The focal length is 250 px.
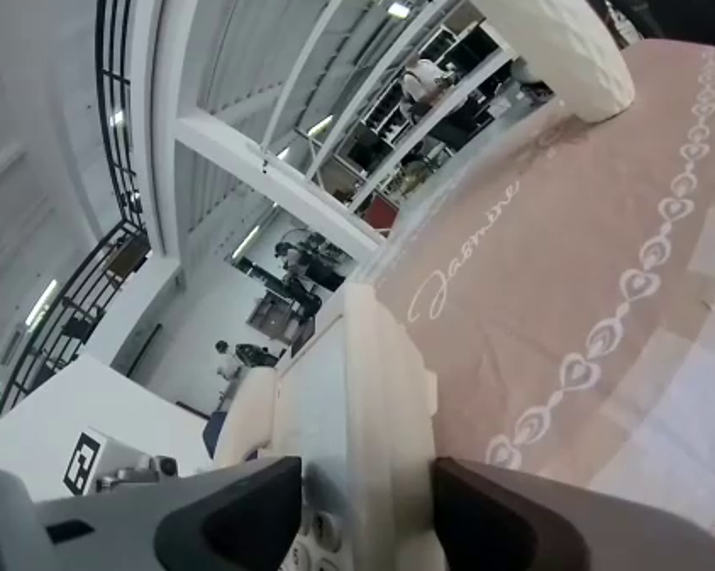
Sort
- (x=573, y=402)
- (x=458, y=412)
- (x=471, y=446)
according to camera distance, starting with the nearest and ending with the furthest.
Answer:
(x=573, y=402) → (x=471, y=446) → (x=458, y=412)

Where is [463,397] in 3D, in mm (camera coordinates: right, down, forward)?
(63, 64, 133)

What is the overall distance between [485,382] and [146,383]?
201.36 inches

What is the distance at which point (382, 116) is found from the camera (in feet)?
18.966

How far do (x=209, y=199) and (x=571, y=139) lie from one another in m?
4.595

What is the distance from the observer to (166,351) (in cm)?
380.1

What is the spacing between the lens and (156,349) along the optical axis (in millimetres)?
3708

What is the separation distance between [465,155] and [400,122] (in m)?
4.958

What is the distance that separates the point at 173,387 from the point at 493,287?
502.0 centimetres

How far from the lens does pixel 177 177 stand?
7.624 feet

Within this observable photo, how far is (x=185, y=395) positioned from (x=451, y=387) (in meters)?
4.950

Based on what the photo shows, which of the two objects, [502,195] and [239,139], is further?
[239,139]

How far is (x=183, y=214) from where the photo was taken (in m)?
3.009

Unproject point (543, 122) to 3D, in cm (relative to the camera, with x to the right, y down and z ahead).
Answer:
(21.3, -20.4, 24.6)

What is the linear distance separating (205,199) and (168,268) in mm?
1197

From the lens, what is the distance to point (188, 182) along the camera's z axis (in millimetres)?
2670

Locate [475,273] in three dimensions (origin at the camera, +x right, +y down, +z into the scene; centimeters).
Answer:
(9.6, -1.2, 19.9)

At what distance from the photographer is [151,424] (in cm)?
153.2

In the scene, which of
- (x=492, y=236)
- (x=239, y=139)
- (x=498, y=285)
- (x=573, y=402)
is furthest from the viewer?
(x=239, y=139)

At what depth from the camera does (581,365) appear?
87mm

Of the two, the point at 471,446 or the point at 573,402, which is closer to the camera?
the point at 573,402

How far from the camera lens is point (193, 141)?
6.139 feet

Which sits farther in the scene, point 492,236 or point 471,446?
point 492,236
